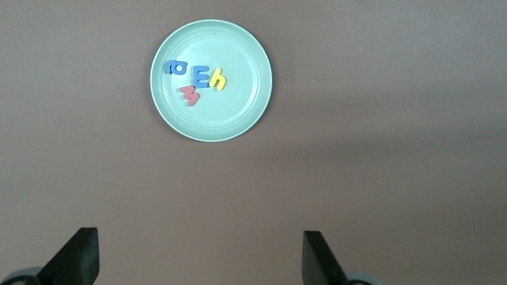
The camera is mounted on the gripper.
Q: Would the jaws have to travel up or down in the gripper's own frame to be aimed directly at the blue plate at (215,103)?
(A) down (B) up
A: (B)
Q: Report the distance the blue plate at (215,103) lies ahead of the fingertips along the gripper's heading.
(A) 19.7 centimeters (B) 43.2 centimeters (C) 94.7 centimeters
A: (B)
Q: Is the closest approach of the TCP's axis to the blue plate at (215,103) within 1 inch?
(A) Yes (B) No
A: (B)
